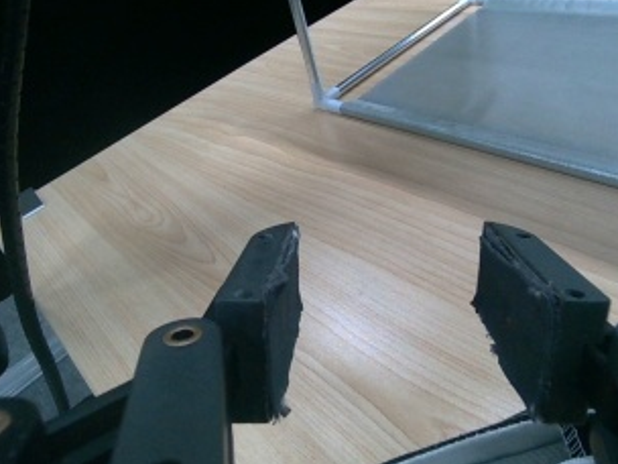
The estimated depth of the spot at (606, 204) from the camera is 24.1 cm.
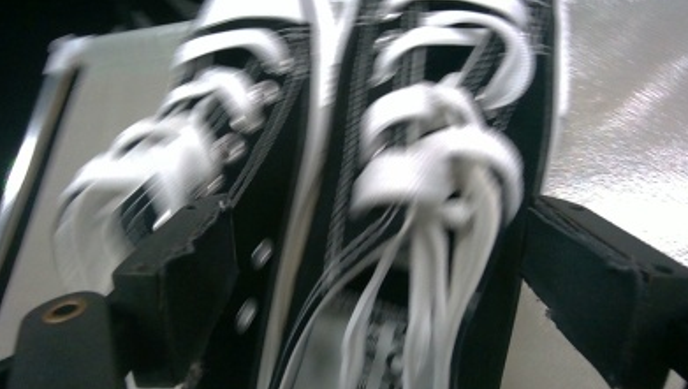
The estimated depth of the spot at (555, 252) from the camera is 8.0 cm.
